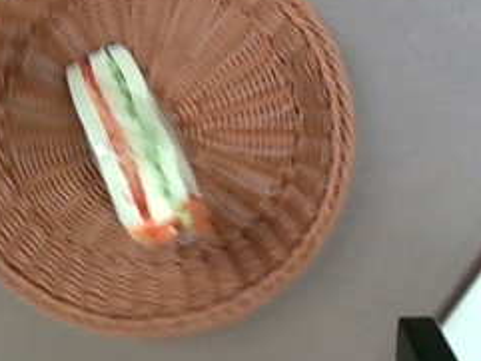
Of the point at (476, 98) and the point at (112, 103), the point at (476, 98) is lower.
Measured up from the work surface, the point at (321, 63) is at 52 mm.
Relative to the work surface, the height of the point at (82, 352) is 0 mm.
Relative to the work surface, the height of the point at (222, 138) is 16 mm.
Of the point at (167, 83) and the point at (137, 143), the point at (137, 143) is higher.
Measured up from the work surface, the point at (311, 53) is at 46 mm.
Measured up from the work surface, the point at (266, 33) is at 16 mm.
